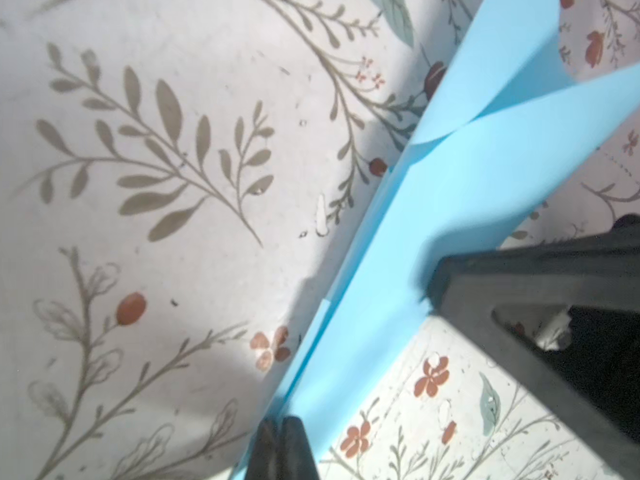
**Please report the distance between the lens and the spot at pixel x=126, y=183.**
6.7 cm

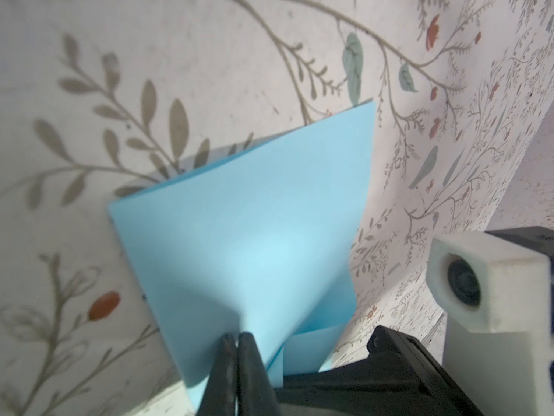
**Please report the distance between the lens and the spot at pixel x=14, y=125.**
3.4 cm

